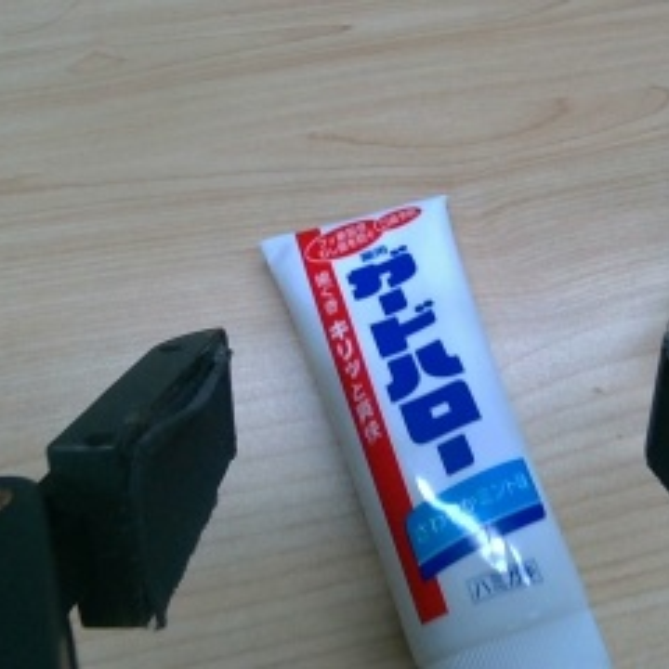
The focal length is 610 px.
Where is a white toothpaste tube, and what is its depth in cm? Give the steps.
Position in the image: (425, 447)
Opposite edges: (354, 483), (517, 425)
Apparent span = √((517 − 354)² + (483 − 425)²) = 173 px
Real span ≈ 4.1 cm
Depth = focal length × real span / apparent span = 610 × 4.1 / 173 = 14.5 cm
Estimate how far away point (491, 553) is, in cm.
12.2
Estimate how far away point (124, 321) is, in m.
0.188
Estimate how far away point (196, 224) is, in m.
0.205
